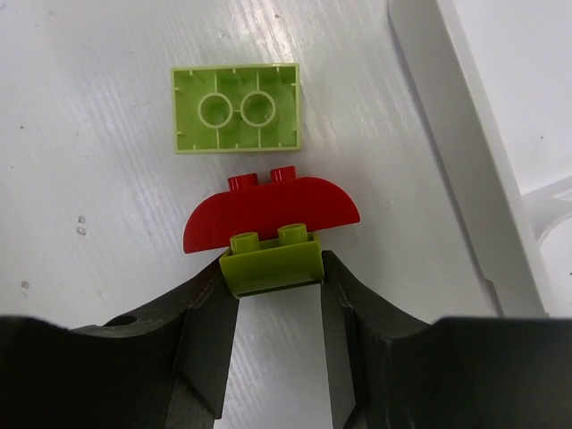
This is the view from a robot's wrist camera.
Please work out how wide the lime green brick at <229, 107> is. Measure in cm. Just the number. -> 3.0
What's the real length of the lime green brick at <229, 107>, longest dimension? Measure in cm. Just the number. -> 4.6
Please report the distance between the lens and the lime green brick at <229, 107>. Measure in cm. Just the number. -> 12.9
